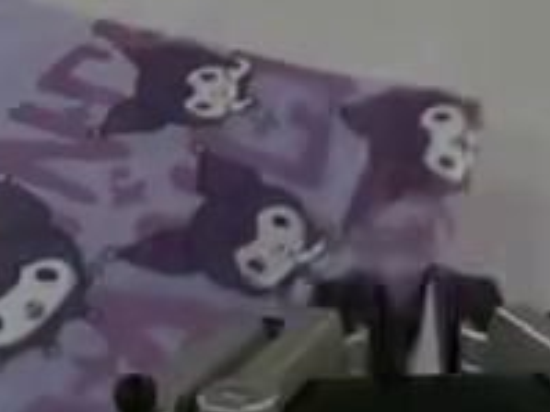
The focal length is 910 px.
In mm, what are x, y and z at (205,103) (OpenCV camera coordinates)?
(-20, -31, 273)

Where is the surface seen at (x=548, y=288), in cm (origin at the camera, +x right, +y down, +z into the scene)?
(7.7, 2.3, 25.2)

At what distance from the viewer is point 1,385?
21.3 cm

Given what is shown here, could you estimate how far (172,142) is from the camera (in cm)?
26.1

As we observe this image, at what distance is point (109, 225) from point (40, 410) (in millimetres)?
50

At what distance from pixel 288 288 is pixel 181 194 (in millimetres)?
39

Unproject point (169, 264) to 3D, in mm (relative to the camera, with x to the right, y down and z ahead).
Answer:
(-25, 14, 232)

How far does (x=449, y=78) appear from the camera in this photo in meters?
0.317

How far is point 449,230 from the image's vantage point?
237 millimetres

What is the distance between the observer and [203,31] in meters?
0.343

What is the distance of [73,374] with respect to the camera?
21.5 centimetres

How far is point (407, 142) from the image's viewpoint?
255 mm

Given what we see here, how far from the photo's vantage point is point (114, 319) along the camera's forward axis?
227 millimetres

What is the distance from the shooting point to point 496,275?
0.256 m

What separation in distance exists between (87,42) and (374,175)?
0.353 feet

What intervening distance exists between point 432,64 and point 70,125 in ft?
0.431

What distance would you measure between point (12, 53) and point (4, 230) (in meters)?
0.077
